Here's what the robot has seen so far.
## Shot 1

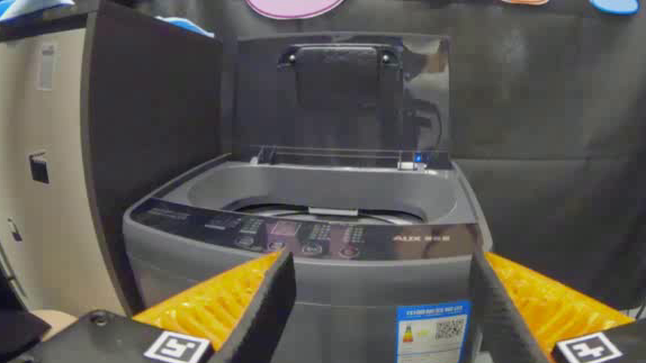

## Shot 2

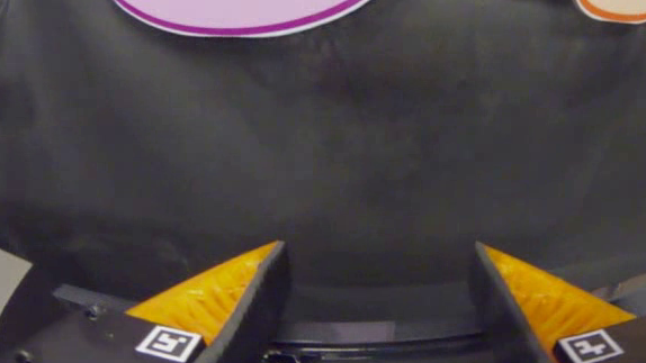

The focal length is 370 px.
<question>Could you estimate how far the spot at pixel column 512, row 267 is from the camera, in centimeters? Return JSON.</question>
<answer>{"value_cm": 12.4}</answer>
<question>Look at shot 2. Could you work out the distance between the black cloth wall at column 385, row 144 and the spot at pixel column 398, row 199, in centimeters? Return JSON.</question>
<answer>{"value_cm": 6.7}</answer>
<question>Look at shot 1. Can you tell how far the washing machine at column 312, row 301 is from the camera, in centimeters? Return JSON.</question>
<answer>{"value_cm": 26.3}</answer>
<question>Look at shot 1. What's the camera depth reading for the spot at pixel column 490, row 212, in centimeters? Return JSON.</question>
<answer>{"value_cm": 73.7}</answer>
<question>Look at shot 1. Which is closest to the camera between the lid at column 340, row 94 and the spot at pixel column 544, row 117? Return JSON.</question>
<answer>{"value": "lid at column 340, row 94"}</answer>
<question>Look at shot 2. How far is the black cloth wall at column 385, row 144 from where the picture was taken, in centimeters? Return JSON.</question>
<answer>{"value_cm": 29.1}</answer>
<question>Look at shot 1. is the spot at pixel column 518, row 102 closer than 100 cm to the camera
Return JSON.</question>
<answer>{"value": true}</answer>
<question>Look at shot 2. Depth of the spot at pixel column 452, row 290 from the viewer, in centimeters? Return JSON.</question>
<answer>{"value_cm": 41.6}</answer>
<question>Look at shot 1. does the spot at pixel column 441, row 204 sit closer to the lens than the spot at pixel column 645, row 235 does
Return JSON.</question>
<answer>{"value": true}</answer>
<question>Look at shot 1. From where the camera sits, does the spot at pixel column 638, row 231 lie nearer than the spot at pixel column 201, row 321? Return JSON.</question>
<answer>{"value": false}</answer>
